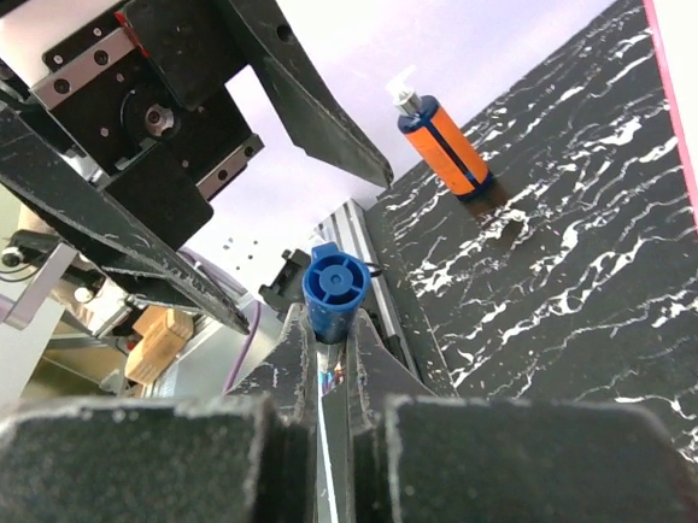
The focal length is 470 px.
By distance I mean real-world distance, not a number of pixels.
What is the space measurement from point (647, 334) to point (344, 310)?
0.369m

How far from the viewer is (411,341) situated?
54.7cm

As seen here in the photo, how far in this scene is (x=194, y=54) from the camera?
0.209 metres

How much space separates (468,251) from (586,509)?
55.1 centimetres

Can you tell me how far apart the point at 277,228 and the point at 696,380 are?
653mm

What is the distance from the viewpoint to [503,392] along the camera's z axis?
1.416 ft

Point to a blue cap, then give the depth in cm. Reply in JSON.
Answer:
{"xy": [336, 283], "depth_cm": 9.6}

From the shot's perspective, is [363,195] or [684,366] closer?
[684,366]

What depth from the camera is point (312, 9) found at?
646mm

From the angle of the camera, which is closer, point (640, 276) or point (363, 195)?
point (640, 276)

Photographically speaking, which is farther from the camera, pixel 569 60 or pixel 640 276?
pixel 569 60

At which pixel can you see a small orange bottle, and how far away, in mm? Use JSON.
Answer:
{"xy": [445, 147], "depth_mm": 567}

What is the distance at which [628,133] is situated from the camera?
0.505 metres

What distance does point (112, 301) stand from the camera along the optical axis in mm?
1371

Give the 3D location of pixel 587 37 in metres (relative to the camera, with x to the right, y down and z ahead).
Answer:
(0.331, -0.310, 0.651)

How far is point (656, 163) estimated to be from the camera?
462 mm

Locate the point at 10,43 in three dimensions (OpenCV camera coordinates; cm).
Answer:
(-13.0, -8.3, 17.6)

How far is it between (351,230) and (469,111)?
10.43 inches

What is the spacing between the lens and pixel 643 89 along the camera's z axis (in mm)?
527
